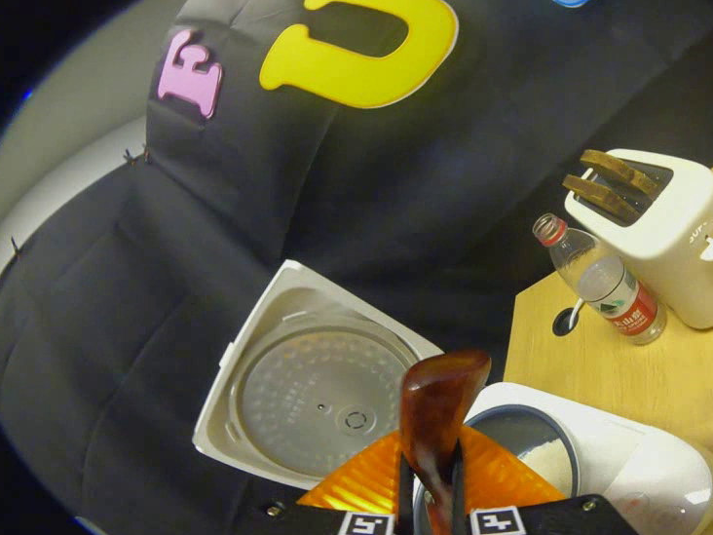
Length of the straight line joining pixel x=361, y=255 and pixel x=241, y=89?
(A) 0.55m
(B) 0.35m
A

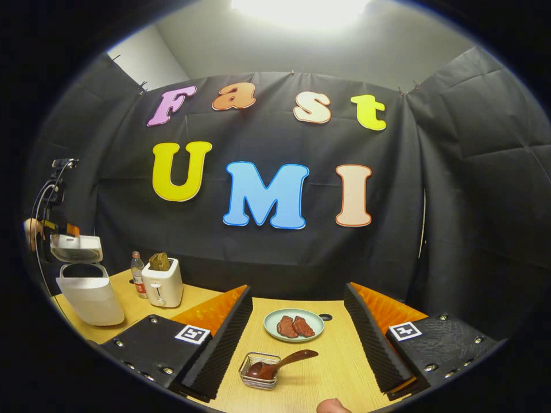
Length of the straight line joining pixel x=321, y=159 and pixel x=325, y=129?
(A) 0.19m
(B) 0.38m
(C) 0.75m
A

